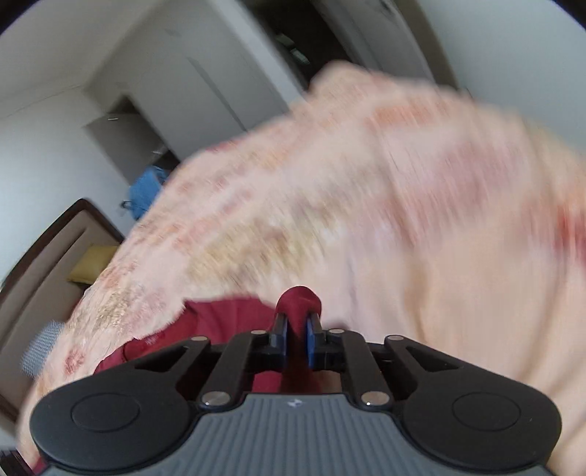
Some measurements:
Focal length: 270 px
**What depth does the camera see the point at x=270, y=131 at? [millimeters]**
942 millimeters

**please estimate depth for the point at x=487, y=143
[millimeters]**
193 millimeters

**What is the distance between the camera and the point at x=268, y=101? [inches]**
89.8 inches

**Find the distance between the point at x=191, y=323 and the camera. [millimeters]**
296 millimeters

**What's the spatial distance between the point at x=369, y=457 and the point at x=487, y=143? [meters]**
0.267 meters

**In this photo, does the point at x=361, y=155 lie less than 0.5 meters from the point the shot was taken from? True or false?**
true

